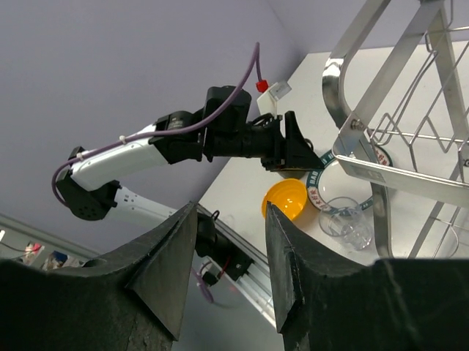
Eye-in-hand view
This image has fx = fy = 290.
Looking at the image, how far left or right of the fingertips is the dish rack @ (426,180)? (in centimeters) right by 13.8cm
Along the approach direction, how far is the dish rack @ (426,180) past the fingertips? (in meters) about 0.047m
